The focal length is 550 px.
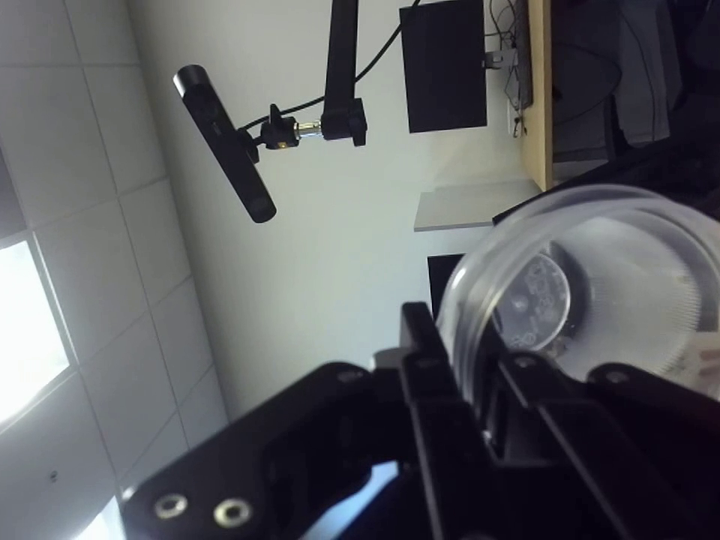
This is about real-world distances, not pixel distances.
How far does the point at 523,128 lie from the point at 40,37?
2.32 m

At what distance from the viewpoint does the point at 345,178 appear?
3036 millimetres

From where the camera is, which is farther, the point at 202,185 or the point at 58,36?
the point at 202,185

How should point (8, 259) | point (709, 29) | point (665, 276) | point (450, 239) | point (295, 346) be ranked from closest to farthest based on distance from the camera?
point (665, 276)
point (709, 29)
point (8, 259)
point (450, 239)
point (295, 346)

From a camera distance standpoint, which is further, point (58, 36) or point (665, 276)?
point (58, 36)

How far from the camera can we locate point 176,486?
0.284ft

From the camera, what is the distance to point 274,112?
514mm

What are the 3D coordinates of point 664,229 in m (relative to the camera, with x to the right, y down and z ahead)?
(0.094, -0.013, 0.172)

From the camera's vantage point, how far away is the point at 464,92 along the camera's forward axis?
8.169 ft

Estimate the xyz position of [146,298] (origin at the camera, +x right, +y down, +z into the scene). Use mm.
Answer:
(-1226, 166, 3144)

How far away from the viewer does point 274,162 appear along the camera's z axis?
10.139 ft

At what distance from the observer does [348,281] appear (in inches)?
127.91

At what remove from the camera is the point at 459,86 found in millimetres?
2483

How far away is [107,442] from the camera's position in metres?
2.89

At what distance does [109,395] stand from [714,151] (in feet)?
9.35

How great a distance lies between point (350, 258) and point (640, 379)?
3.08 m

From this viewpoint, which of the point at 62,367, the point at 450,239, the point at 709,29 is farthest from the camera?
the point at 450,239

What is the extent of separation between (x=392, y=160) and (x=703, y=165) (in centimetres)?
166.1

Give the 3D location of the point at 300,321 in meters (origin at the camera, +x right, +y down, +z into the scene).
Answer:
(-0.371, 0.319, 3.413)

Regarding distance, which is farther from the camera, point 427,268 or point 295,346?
point 295,346

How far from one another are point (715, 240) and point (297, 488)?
14.4cm

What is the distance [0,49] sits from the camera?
2.34 m

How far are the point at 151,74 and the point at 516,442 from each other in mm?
3391
